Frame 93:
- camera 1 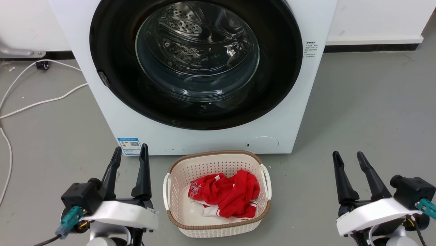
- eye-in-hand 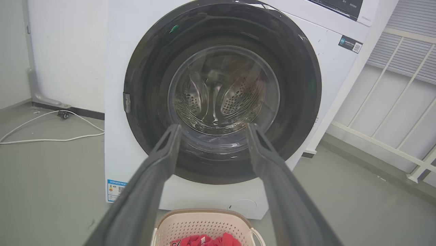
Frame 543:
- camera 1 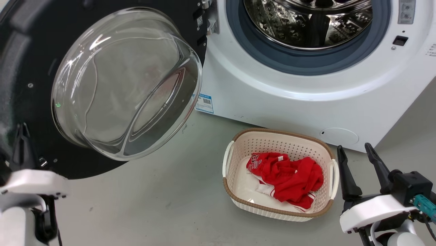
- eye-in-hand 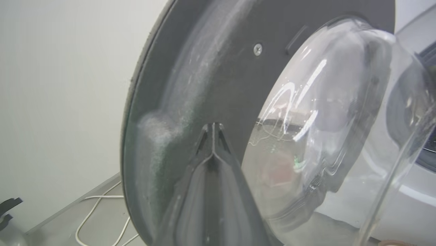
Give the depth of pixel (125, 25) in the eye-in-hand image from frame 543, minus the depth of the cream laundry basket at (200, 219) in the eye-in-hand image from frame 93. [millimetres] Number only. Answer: 96
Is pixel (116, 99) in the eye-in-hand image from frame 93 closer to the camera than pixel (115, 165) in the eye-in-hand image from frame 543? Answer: Yep
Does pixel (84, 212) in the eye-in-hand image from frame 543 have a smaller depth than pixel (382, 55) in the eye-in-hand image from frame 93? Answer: Yep
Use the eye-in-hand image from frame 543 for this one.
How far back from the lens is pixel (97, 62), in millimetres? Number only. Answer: 618
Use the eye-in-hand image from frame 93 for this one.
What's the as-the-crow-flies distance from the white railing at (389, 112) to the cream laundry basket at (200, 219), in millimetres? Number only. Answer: 1783
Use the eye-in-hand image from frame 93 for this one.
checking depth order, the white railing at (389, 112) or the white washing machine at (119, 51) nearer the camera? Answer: white washing machine
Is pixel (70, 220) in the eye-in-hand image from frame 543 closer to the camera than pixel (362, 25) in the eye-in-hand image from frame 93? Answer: Nope
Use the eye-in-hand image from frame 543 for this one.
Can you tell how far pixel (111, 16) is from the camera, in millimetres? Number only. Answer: 598
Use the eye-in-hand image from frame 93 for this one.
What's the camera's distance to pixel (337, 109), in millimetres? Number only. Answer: 1219
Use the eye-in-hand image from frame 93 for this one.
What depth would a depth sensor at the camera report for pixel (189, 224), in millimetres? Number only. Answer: 534
